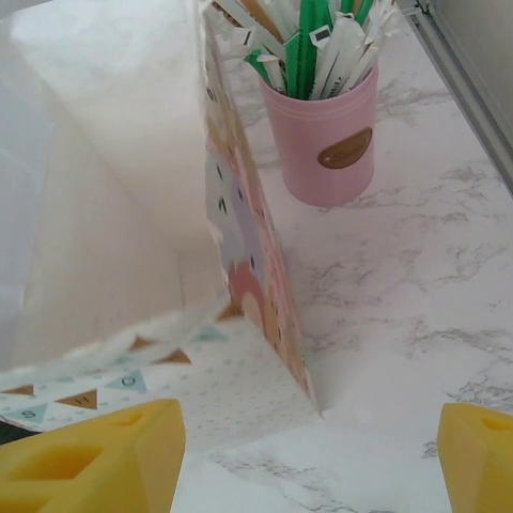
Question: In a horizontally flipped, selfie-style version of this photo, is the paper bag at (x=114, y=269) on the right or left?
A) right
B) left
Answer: A

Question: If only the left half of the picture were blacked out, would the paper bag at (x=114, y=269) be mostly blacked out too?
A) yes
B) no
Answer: A

